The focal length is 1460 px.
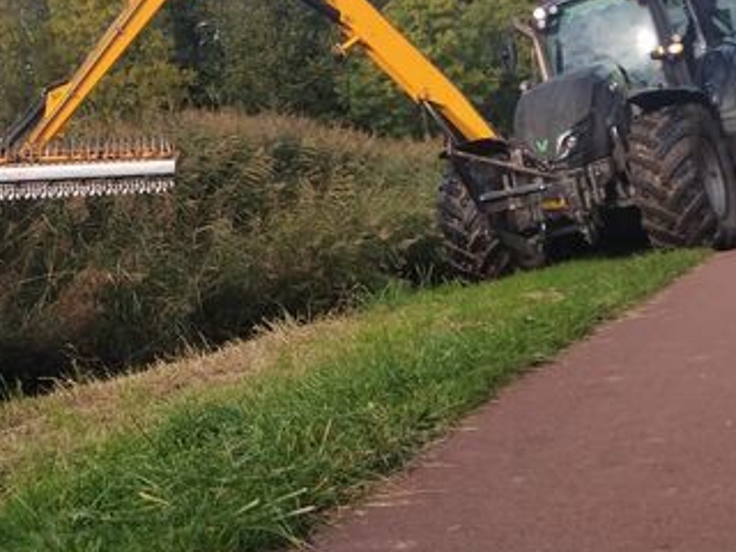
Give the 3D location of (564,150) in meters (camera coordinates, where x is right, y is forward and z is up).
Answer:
(2.05, 15.53, 1.32)

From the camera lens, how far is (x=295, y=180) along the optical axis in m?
17.1

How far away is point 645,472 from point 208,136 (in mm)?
10115

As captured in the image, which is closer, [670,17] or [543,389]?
[543,389]

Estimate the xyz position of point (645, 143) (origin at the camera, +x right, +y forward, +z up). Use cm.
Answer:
(286, 1544, 138)

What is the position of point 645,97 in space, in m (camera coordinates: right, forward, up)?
(2.97, 16.03, 1.93)

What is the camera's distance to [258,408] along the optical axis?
7.66 m

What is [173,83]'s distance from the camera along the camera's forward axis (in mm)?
39042

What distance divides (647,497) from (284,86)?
37.0 meters

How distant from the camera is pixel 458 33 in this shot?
50.2m

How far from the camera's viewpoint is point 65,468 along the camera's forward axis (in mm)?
7005

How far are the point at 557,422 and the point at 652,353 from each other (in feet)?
7.21

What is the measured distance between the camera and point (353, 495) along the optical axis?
6.24m

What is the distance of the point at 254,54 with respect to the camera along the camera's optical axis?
4200 cm

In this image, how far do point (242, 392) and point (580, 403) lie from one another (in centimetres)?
207

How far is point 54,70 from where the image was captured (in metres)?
37.3

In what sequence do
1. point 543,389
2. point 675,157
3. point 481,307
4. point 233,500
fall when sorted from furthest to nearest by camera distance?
point 675,157 → point 481,307 → point 543,389 → point 233,500

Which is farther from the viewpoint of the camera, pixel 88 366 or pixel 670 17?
pixel 670 17

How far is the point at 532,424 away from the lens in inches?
299

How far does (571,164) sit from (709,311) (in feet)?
14.4

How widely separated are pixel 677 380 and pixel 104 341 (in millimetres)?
5878

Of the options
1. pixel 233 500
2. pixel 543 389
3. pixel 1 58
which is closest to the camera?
pixel 233 500

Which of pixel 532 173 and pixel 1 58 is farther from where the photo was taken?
pixel 1 58
